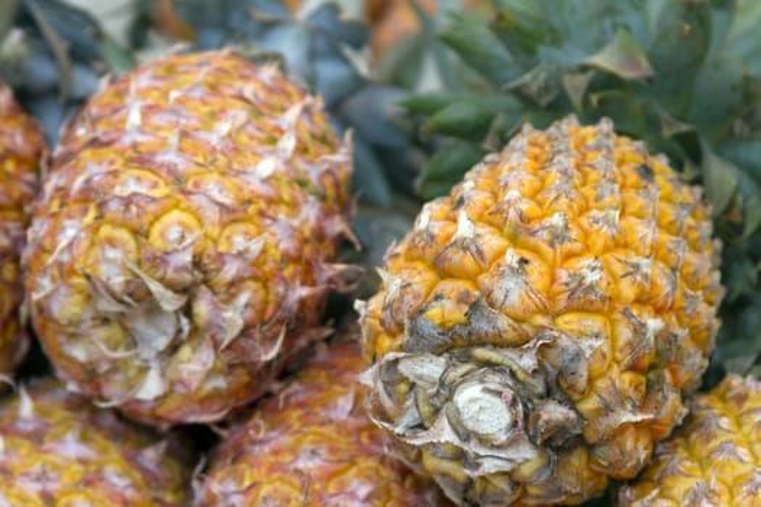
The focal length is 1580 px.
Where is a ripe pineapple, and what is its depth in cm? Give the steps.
Position in the image: (187, 236)
Edges: (121, 407), (257, 65)
Apparent size = √((257 - 121)² + (407 - 65)²) = 368 px
Actual size ≈ 13.5 cm
Distance from the camera = focal length · actual size / apparent size = 1580 · 13.5 / 368 = 58.0 cm
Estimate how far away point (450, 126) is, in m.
0.644
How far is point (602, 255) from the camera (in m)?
0.531
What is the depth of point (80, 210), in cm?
57.3
